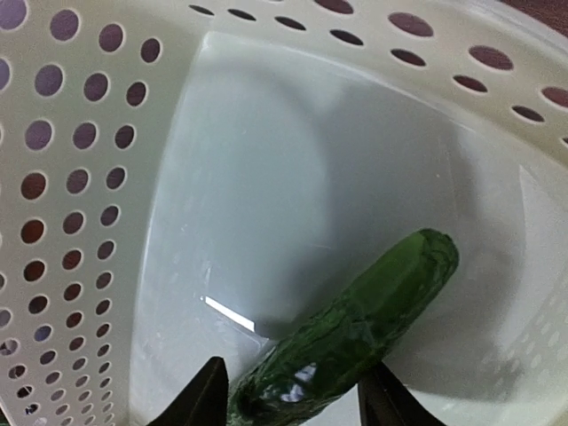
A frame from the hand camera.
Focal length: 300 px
Tell me the distance from the camera to the surface at [221, 106]. Give it in m. Digits only.
Answer: 0.097
I want to know how far the green cucumber at [355, 328] is from the camera. Give it in m. Digits only.
Answer: 0.072
Estimate depth: the surface at [487, 175]. Give it in m. Digits only.
Answer: 0.073
How much distance separates the camera from the surface at [490, 389]? Give it in m. Digits only.
Answer: 0.080
Please report the distance between the lens and the surface at [115, 219]. Give it in m. Digits only.
Answer: 0.098
Camera distance of the surface at [416, 177]? Give it in m. Digits only.
Answer: 0.080
Give the depth of the surface at [299, 350] relative to the camera. Give it in m. Digits only.
Answer: 0.077
